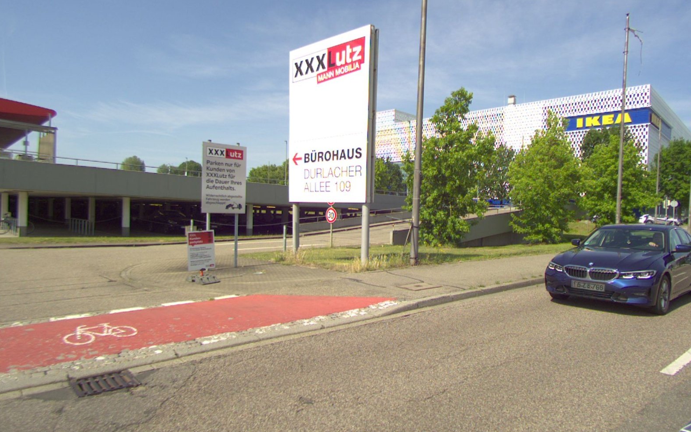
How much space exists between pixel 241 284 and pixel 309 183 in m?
3.96

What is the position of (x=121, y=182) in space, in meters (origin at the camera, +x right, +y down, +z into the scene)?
(-11.58, -1.68, 22.54)

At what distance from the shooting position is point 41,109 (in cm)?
3535

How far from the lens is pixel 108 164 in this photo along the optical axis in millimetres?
22162

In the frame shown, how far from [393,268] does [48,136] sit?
20.4 m

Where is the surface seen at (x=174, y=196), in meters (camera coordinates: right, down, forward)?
(-9.58, -1.05, 24.45)

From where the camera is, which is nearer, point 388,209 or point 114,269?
point 114,269

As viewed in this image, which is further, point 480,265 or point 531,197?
point 531,197

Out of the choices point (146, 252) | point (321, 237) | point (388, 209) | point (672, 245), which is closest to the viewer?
point (672, 245)

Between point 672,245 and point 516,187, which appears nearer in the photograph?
point 672,245

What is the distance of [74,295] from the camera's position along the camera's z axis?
26.1ft

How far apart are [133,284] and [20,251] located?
1002 cm

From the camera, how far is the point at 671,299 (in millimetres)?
7301

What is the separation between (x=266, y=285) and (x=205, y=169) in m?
3.62

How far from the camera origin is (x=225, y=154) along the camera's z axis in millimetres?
11134

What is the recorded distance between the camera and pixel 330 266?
1096 centimetres

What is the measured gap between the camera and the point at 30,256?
14.0m

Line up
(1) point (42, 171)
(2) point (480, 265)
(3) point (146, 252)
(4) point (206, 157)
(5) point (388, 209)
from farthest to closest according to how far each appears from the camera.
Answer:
(5) point (388, 209)
(1) point (42, 171)
(3) point (146, 252)
(2) point (480, 265)
(4) point (206, 157)

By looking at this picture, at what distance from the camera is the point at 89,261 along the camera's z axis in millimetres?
13180

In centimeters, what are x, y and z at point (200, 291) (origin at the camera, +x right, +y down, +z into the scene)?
(-283, 141, 848)

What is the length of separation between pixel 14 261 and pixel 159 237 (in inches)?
574

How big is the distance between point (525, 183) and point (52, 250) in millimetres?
23875

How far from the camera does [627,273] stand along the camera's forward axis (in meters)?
7.12
